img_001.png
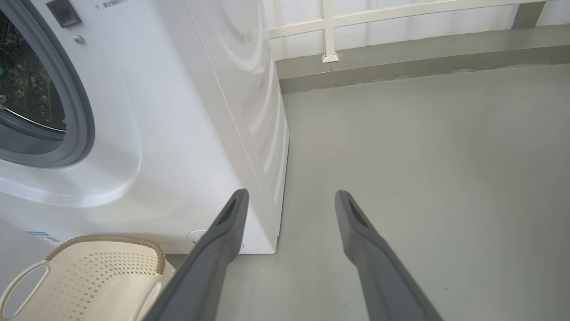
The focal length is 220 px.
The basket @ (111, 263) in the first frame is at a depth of 0.460 metres.
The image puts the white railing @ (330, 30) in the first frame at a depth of 0.850 metres.
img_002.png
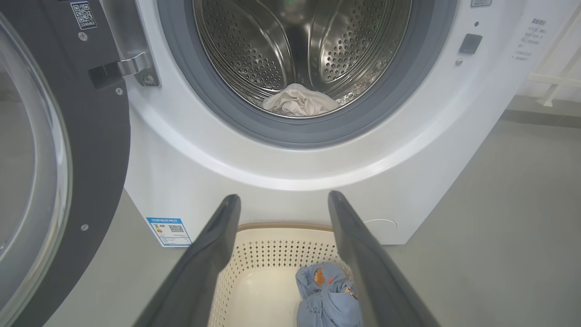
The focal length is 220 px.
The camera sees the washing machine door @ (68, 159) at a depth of 0.185 metres.
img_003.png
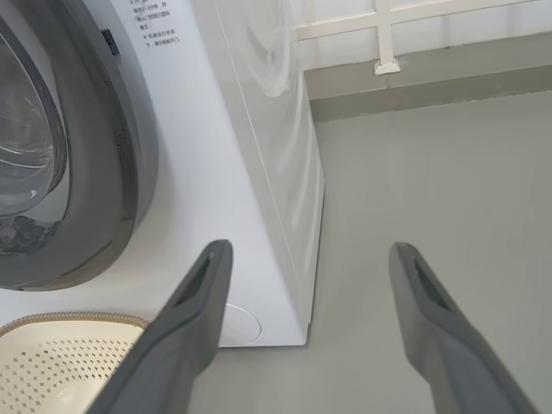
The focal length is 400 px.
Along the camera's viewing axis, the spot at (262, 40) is 0.463 metres out.
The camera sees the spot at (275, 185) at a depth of 0.472 metres.
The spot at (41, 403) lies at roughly 0.615 metres from the camera.
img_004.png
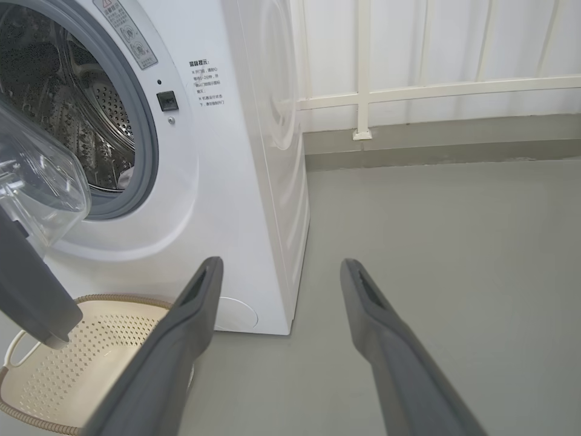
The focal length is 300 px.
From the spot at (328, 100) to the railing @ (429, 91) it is 0.348 metres.
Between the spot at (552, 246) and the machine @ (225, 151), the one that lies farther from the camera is the spot at (552, 246).
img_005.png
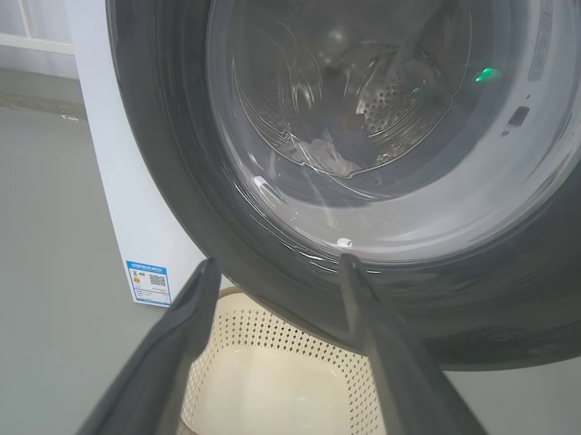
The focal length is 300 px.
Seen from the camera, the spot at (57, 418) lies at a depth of 0.396 metres.
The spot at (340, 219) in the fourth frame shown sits 0.869 metres from the camera.
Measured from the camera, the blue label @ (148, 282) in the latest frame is 0.501 metres away.
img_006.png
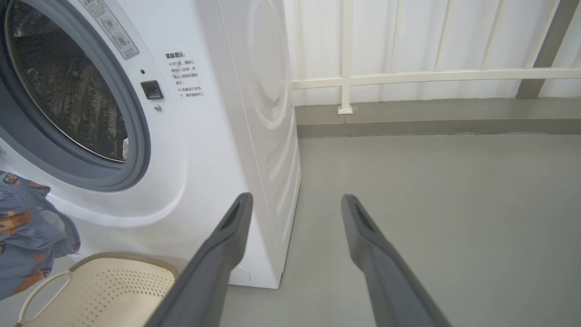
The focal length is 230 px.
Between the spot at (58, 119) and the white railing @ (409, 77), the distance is 1.156 metres.
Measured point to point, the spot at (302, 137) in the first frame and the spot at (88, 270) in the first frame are 0.640 metres apart.
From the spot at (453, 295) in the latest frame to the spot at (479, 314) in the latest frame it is 0.049 metres.
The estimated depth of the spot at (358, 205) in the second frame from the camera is 0.418 metres.
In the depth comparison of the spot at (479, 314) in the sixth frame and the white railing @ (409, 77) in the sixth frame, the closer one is the spot at (479, 314) in the sixth frame.
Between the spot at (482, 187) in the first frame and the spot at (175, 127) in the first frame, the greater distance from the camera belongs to the spot at (482, 187) in the first frame.
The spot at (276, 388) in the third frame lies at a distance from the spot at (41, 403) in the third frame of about 0.365 metres.
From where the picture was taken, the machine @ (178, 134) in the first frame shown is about 0.234 metres away.
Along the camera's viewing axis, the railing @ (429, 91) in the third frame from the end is 1.034 metres out.
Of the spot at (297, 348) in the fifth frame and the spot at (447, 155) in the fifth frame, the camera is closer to the spot at (447, 155) in the fifth frame.
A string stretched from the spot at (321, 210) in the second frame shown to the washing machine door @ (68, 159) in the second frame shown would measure 0.362 metres.
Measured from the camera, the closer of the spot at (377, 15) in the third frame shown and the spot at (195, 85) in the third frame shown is the spot at (195, 85) in the third frame shown.
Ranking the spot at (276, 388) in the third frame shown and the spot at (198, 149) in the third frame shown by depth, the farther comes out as the spot at (276, 388) in the third frame shown.
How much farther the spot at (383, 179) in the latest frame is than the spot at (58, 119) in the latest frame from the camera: 0.332 metres.
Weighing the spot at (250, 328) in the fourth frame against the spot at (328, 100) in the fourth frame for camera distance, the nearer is the spot at (250, 328) in the fourth frame.
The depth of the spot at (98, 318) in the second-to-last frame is 0.524 metres.
